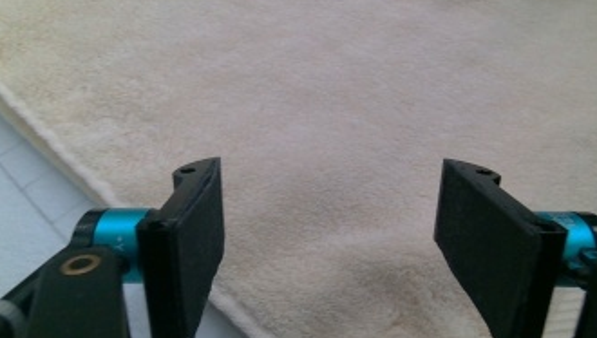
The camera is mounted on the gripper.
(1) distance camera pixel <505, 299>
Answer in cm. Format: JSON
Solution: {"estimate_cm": 7.4}
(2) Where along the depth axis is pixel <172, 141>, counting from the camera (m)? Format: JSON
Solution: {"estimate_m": 0.177}
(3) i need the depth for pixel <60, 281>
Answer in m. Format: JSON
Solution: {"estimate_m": 0.062}
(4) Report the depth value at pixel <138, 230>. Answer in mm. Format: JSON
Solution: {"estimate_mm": 71}
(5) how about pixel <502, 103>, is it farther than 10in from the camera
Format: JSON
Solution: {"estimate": false}
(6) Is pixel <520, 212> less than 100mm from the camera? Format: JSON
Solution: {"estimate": true}
